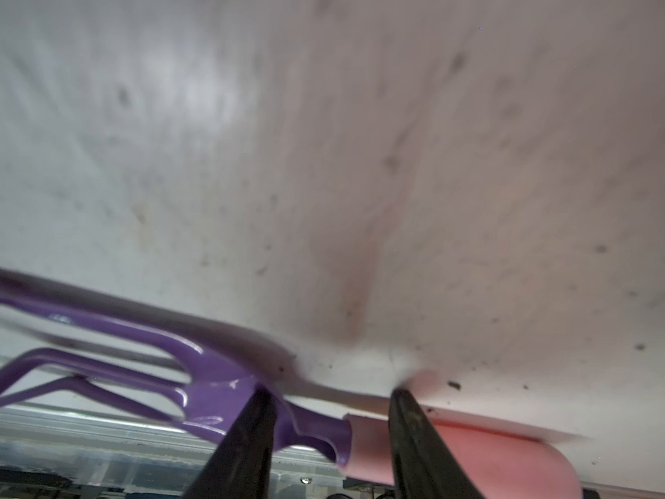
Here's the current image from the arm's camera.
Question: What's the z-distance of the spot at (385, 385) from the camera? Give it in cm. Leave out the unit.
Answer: 9.2

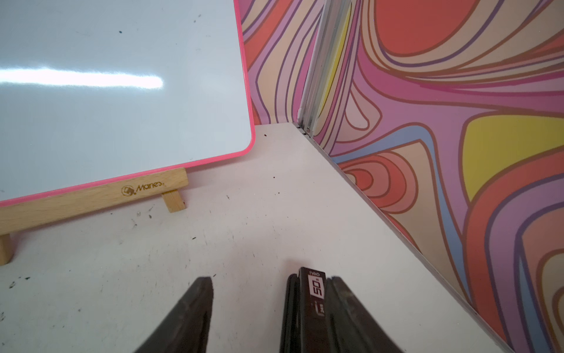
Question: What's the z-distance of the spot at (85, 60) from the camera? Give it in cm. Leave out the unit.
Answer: 16.3

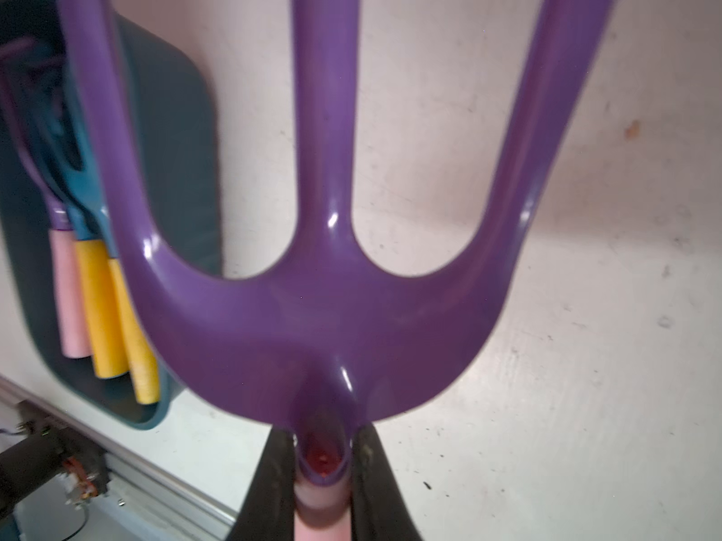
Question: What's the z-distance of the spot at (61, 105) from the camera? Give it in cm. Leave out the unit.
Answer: 17.6

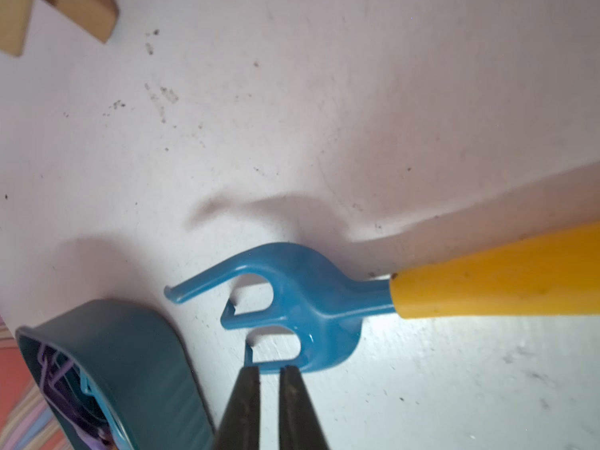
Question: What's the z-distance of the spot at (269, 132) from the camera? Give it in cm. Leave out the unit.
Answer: 12.3

